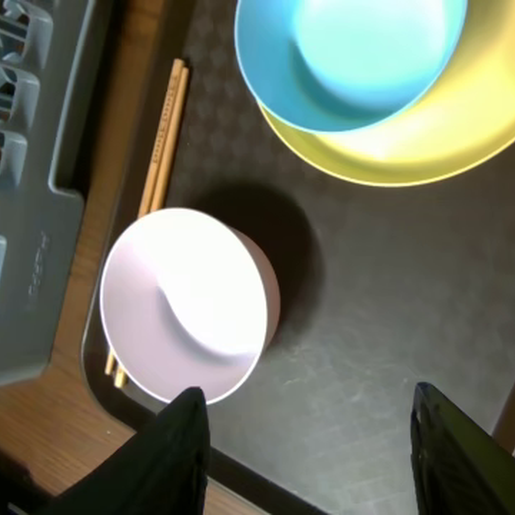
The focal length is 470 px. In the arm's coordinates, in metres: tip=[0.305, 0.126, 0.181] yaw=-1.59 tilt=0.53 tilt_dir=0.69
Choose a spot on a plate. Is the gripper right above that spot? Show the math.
Plate: pixel (507, 76)
Going straight down, the gripper lands at: (418, 306)
Offset right in the picture ≈ 0.045 m
Offset up in the picture ≈ 0.125 m
Picture right, in the arm's axes = (cos(yaw), sin(yaw)) = (cos(-1.59), sin(-1.59)) = (-0.019, -1.000)
Picture up, in the arm's axes = (-sin(yaw), cos(yaw)) = (1.000, -0.019)
Move = offset right × picture right + offset up × picture up = 0.045 × (-0.019, -1.000) + 0.125 × (1.000, -0.019) = (0.124, -0.047) m
New position = tip + move = (0.305, 0.126) + (0.124, -0.047) = (0.429, 0.079) m
Distance to move = √(0.124² + (-0.047)²) = 0.133 m
Lined up (within 0.02 m)? 0.133 ≥ 0.02, so no
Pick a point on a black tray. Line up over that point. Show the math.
Black tray: pixel (421, 266)
Going straight down, the gripper lands at: (418, 306)
Offset right in the picture ≈ 0.001 m
Offset up in the picture ≈ 0.023 m
Picture right, in the arm's axes = (cos(yaw), sin(yaw)) = (cos(-1.59), sin(-1.59)) = (-0.019, -1.000)
Picture up, in the arm's axes = (-sin(yaw), cos(yaw)) = (1.000, -0.019)
Move = offset right × picture right + offset up × picture up = 0.001 × (-0.019, -1.000) + 0.023 × (1.000, -0.019) = (0.023, -0.001) m
New position = tip + move = (0.305, 0.126) + (0.023, -0.001) = (0.328, 0.125) m
Distance to move = √(0.023² + (-0.001)²) = 0.023 m
Lined up already (within 0.02 m)? 0.023 ≥ 0.02, so no
